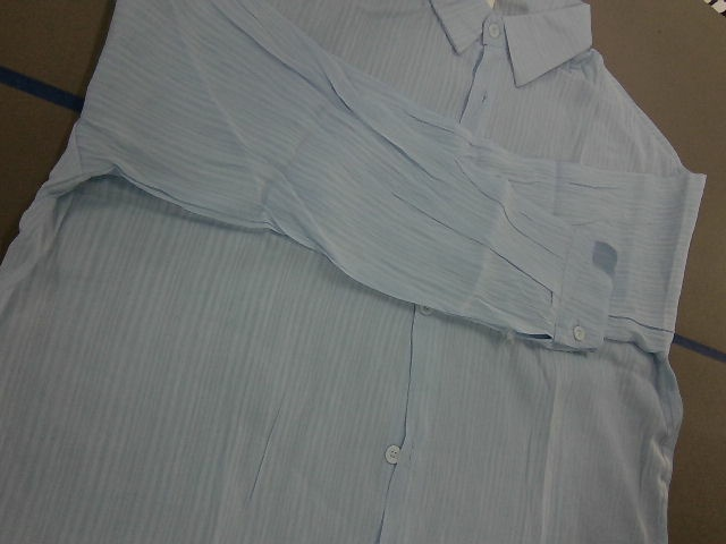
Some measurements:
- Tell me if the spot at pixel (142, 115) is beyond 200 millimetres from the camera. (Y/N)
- Y
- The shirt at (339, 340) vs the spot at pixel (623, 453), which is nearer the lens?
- the shirt at (339, 340)
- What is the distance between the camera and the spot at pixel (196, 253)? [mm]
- about 342 millimetres
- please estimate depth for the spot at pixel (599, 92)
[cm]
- about 50.9 centimetres
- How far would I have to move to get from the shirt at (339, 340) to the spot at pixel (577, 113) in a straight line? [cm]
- about 32.0 centimetres
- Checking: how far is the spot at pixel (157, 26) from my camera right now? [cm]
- about 34.9 centimetres
